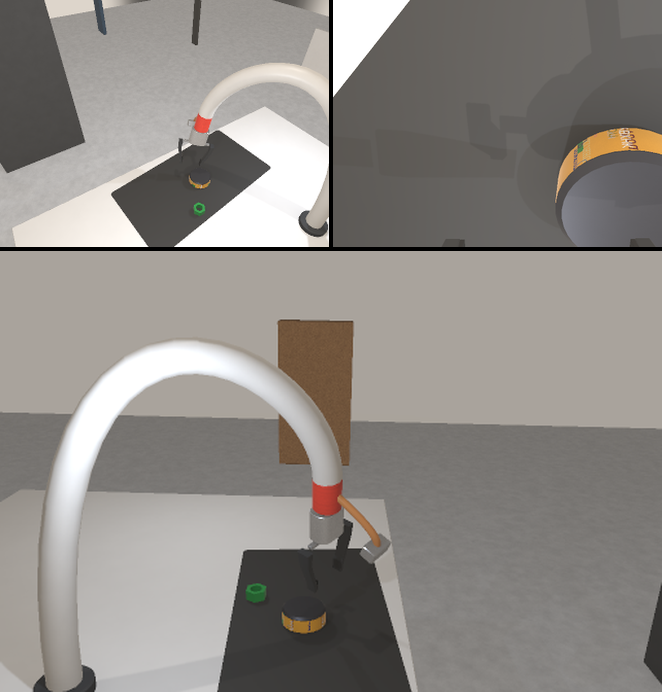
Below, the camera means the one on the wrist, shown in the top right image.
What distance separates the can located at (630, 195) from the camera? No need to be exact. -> roughly 6 inches
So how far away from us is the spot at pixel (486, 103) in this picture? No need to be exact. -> roughly 8 inches
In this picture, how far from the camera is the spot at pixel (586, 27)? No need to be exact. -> roughly 7 inches
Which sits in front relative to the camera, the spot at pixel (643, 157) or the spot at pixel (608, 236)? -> the spot at pixel (643, 157)
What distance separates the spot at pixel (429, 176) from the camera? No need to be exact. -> roughly 9 inches
